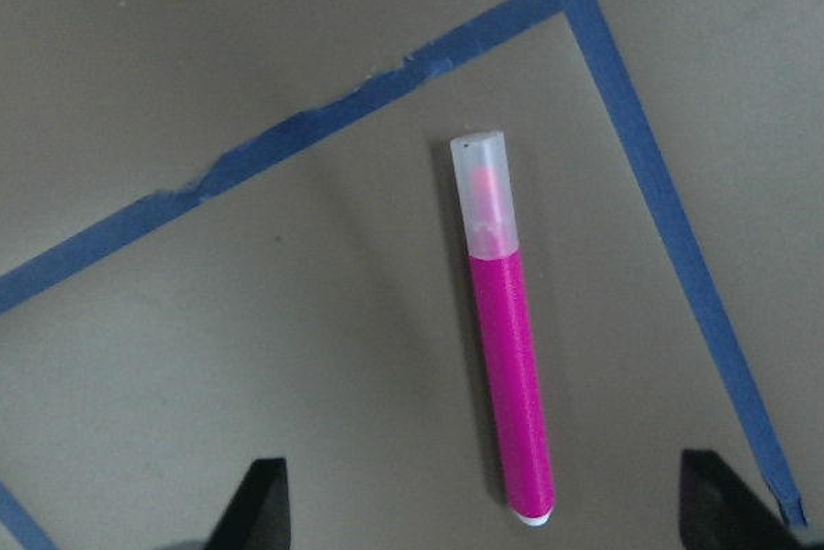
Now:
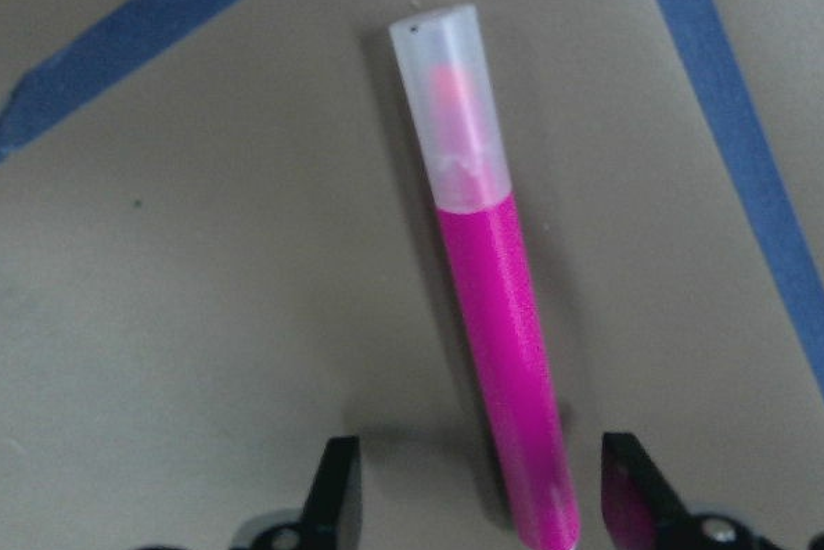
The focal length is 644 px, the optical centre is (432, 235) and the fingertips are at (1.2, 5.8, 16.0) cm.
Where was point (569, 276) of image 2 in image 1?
[555, 310]
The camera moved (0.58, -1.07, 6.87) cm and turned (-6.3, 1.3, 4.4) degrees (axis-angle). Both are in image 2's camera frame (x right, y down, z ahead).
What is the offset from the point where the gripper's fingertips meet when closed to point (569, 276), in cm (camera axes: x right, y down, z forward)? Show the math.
Match in image 1: (555, 310)
Lens distortion: small
Corrected for the turn = (555, 310) rotated by (6.3, -1.3, -4.4) degrees = (542, 230)
Disparity in y = 230 - 276 = -46 px
Pixels from centre = 230 - 235 = -5 px
Depth = (focal length * move down - pixels from centre * move ahead) / disparity = (644 * (-1.07) - (-5) * 6.87) / (-46) = (-689.08 - (-34.35)) / (-46) = -654.73 / (-46) = 14.2 cm
Right of the camera = (x - centre x) * depth / focal length = (569 - 432) * 14.2 / 644 = 3.0 cm
Down from the camera = (y - centre y) * depth / focal length = (276 - 235) * 14.2 / 644 = 0.9 cm
From the fingertips = (right, down, depth) - fingertips = (3.0, 0.9, 14.2) - (1.2, 5.8, 16.0) = (1.8, -4.9, -1.8) cm
Between the fingers? no
